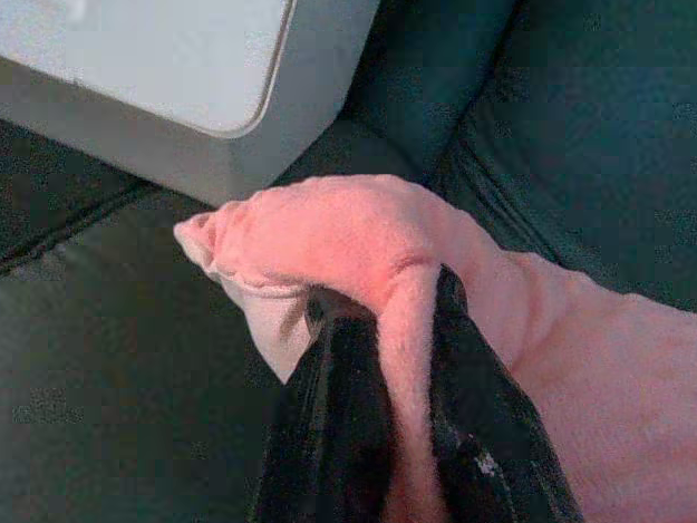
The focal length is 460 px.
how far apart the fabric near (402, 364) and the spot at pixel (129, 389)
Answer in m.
0.244 metres
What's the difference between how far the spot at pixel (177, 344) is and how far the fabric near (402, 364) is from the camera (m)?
0.223 metres
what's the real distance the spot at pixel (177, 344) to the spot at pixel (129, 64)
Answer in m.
0.167 metres
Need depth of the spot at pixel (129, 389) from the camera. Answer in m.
0.260 metres
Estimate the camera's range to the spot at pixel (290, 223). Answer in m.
0.102 metres
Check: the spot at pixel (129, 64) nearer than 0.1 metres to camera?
no
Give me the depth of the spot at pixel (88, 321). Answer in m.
0.271 metres
